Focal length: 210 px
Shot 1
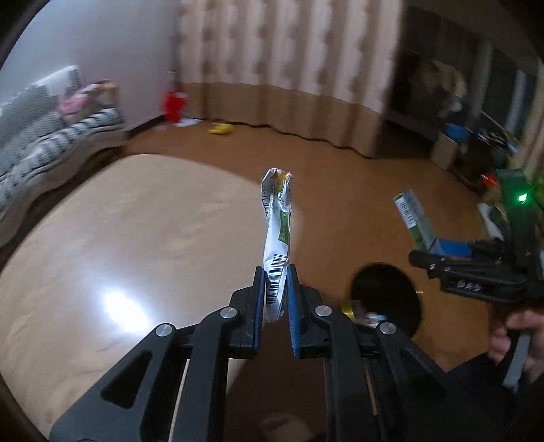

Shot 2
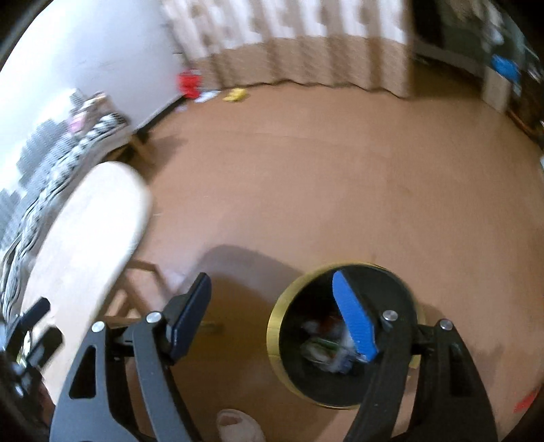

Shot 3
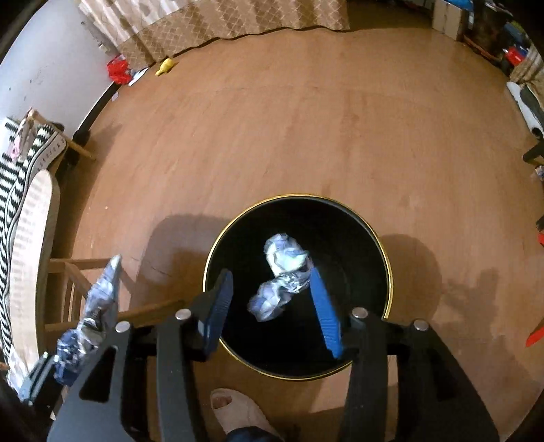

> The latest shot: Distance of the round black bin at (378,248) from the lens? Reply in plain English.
The camera is separated from the round black bin at (378,248) by 0.244m.
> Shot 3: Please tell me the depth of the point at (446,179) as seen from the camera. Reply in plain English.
Measured from the camera, the point at (446,179) is 0.461m away.
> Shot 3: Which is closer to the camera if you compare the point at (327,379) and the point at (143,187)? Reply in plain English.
Checking the point at (327,379) against the point at (143,187), the one with less depth is the point at (327,379).
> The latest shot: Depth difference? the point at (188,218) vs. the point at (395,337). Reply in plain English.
How much farther the point at (188,218) is than the point at (395,337) from the camera: 0.540m.
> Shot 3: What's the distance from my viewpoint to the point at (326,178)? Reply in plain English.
The z-distance from the camera to the point at (326,178) is 0.544m.
